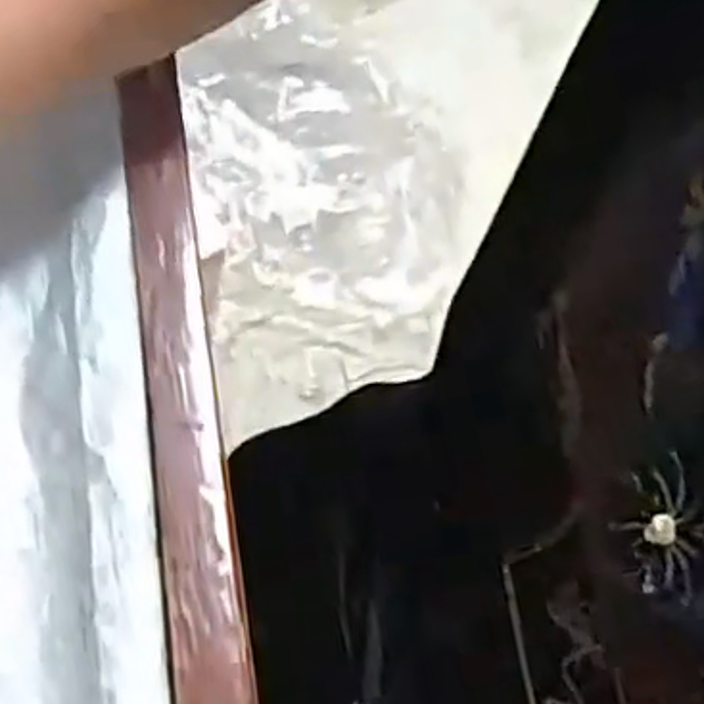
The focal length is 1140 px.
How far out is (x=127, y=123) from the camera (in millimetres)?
354

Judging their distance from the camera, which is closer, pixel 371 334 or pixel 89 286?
pixel 89 286

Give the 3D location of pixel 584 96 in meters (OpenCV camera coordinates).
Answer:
(0.065, -0.072, 0.328)

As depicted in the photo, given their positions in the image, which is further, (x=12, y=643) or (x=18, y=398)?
(x=18, y=398)

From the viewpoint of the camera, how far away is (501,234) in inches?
14.28

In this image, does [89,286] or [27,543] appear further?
[89,286]

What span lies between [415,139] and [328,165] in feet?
0.357

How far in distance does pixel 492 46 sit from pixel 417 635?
1134mm

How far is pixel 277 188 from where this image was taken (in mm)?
1211

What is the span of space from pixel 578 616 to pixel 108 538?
126 mm

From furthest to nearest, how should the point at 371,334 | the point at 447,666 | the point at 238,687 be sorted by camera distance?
the point at 371,334
the point at 447,666
the point at 238,687

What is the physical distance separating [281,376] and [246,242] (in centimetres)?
14.8

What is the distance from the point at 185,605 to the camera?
30.5 cm

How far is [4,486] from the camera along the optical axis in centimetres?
31.6

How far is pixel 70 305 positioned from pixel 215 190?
0.859m

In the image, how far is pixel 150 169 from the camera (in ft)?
1.172

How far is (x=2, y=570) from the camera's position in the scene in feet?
1.001

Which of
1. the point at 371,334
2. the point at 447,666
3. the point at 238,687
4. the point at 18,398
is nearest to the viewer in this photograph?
the point at 238,687

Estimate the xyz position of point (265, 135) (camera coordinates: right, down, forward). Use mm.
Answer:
(-93, -234, 1221)

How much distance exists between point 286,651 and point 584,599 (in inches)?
4.76

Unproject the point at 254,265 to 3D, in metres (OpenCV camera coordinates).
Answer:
(-0.101, -0.089, 1.171)

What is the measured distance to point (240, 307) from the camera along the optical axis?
3.794 feet

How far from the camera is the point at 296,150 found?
1234 mm
